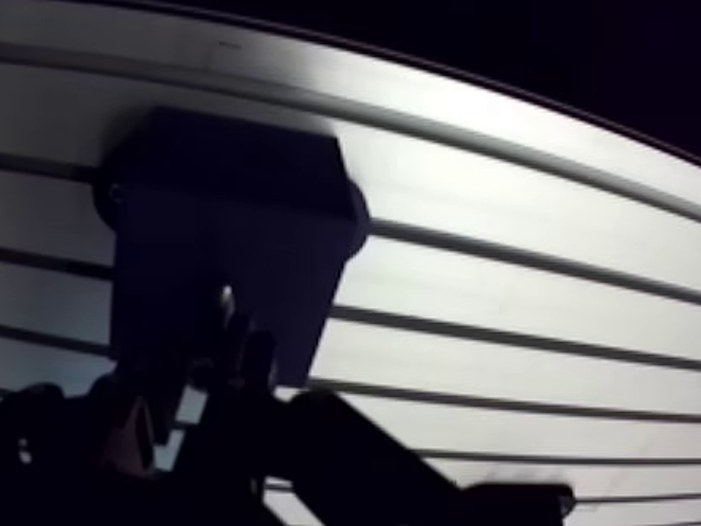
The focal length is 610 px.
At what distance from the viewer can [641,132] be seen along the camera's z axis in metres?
0.262

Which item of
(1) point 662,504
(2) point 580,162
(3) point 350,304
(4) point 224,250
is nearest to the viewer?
(4) point 224,250

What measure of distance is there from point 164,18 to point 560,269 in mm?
222

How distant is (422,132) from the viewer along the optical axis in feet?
0.836

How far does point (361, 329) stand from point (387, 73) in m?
0.130

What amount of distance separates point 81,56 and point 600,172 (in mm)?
239

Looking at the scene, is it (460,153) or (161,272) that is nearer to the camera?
(161,272)

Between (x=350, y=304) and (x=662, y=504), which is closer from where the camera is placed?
(x=350, y=304)

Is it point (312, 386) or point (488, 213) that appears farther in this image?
point (312, 386)

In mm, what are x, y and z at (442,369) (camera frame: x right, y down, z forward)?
(51, 58, 327)

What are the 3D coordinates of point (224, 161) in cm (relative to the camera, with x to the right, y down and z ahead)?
(-4.2, -3.4, 20.1)

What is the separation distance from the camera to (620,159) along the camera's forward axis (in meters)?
0.266

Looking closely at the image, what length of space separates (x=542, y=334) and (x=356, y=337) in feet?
0.339

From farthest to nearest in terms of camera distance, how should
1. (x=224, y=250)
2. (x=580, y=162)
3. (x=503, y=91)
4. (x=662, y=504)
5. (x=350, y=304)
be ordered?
(x=662, y=504) → (x=350, y=304) → (x=580, y=162) → (x=503, y=91) → (x=224, y=250)

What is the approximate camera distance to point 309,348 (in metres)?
0.214

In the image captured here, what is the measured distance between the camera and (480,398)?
351 mm

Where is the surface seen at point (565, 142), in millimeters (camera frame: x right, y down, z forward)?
(97, -54, 259)

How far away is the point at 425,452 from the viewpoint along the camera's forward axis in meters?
0.373

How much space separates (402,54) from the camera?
0.765 ft

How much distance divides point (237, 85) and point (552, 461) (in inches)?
12.85

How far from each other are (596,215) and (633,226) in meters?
0.025

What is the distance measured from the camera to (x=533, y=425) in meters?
0.367

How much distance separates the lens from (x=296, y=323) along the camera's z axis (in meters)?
0.208
